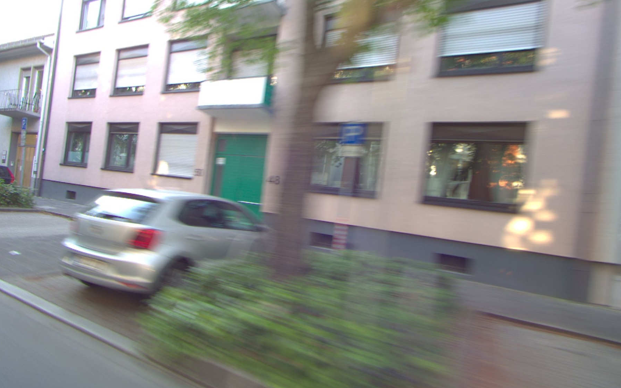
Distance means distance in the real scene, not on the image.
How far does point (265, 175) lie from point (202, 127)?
3.16 m

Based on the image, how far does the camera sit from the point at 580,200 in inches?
278

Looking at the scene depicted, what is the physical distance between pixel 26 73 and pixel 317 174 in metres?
22.4

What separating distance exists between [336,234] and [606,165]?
5910 mm

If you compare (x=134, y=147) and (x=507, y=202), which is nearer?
(x=507, y=202)

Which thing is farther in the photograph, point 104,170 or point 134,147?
point 134,147

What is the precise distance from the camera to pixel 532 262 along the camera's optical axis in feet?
24.1

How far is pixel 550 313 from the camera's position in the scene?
5909mm

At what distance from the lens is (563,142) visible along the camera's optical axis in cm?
726

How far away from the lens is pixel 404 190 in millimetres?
8642

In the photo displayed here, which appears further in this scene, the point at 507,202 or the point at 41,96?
the point at 41,96

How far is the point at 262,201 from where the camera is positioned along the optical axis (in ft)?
34.8

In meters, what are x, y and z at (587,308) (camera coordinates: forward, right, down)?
(6.51, 5.22, 2.08)

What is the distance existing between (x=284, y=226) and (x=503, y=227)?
632 centimetres

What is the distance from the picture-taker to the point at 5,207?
11469 millimetres

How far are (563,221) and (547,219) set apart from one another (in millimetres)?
275

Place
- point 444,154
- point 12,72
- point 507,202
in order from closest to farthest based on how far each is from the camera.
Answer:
1. point 507,202
2. point 444,154
3. point 12,72

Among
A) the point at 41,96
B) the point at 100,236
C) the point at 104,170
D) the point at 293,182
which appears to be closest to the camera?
the point at 293,182

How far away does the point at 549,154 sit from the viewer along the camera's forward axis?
7.35 metres

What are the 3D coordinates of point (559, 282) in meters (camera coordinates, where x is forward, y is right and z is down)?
(7.11, 5.12, 1.76)

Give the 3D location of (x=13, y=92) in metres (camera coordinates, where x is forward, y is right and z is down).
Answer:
(18.61, -16.18, -5.34)

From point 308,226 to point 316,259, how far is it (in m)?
1.72

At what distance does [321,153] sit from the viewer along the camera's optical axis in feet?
10.7
